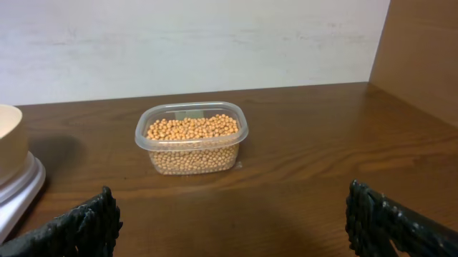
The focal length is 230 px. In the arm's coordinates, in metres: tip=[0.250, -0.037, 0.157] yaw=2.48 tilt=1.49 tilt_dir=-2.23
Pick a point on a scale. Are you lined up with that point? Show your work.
Scale: pixel (19, 189)
Where the gripper would land if lowered straight down: below the picture
Offset right in the picture ≈ -0.262 m
Offset up in the picture ≈ 0.146 m
Picture right, in the arm's axes = (cos(yaw), sin(yaw)) = (cos(2.48), sin(2.48)) = (-0.789, 0.614)
Picture up, in the arm's axes = (-sin(yaw), cos(yaw)) = (-0.614, -0.789)
Move = offset right × picture right + offset up × picture up = -0.262 × (-0.789, 0.614) + 0.146 × (-0.614, -0.789) = (0.117, -0.276) m
Goal = tip + move = (0.250, -0.037) + (0.117, -0.276) = (0.367, -0.313) m
Distance to move = √(0.117² + (-0.276)²) = 0.300 m
Lined up (within 0.02 m)? 0.300 ≥ 0.02, so no
